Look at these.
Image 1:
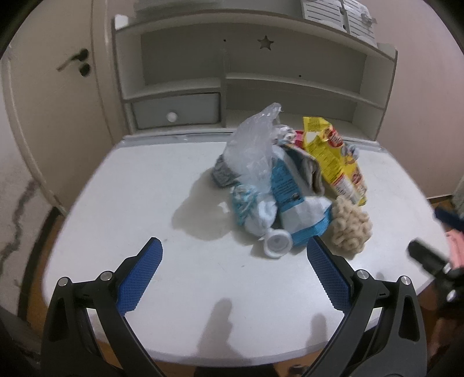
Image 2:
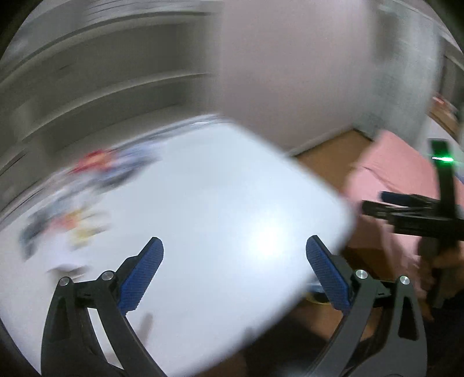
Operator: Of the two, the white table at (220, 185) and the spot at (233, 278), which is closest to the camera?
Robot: spot at (233, 278)
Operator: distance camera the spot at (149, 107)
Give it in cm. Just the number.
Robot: 46.8
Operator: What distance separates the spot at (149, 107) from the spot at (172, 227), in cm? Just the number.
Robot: 43.1
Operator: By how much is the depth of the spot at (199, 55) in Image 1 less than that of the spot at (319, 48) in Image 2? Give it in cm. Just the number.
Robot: 38.0
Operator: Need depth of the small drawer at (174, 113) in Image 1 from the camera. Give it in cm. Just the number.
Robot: 39.1
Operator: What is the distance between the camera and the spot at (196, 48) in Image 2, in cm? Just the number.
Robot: 36.5
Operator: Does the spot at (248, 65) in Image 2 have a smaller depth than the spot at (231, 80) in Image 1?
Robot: no
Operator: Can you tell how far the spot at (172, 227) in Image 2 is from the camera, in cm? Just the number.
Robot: 21.8
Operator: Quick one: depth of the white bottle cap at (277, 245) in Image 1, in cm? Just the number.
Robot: 18.4
